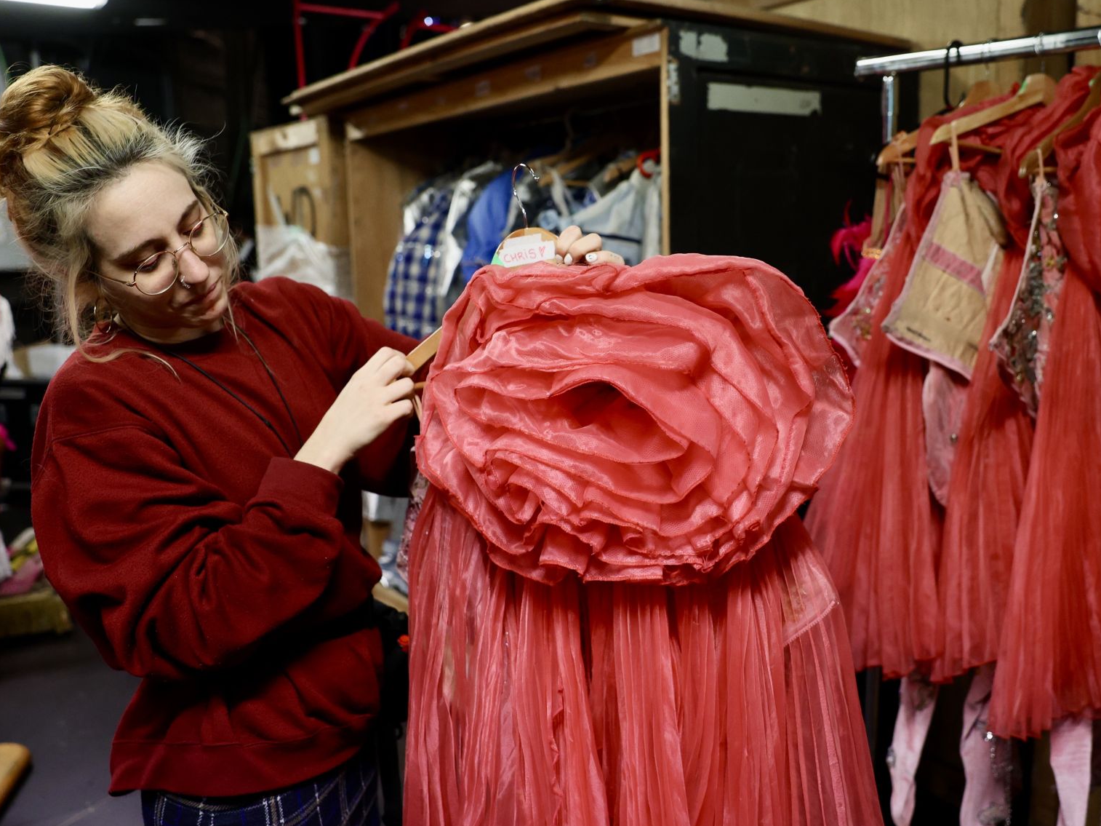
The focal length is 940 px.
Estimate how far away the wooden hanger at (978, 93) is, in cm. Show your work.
Endpoints: (958, 105), (1001, 88)
True size ≈ 8.0 cm
Apparent size = √((1001 − 958)² + (105 − 88)²) = 46 px
Distance = focal length × true size / apparent size = 940 × 8.0 / 46 = 163.5 cm
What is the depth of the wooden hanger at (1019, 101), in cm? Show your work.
Endpoints: (932, 136), (1055, 82)
True size ≈ 20.7 cm
Apparent size = √((1055 − 932)² + (136 − 82)²) = 134 px
Distance = focal length × true size / apparent size = 940 × 20.7 / 134 = 145.2 cm
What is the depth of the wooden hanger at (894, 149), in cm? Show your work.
Endpoints: (917, 130), (878, 173)
True size ≈ 9.7 cm
Apparent size = √((917 − 878)² + (173 − 130)²) = 58 px
Distance = focal length × true size / apparent size = 940 × 9.7 / 58 = 157.2 cm
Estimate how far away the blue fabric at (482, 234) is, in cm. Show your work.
Endpoints: (510, 171), (463, 284)
True size ≈ 32.1 cm
Apparent size = √((510 − 463)² + (284 − 171)²) = 122 px
Distance = focal length × true size / apparent size = 940 × 32.1 / 122 = 247.3 cm
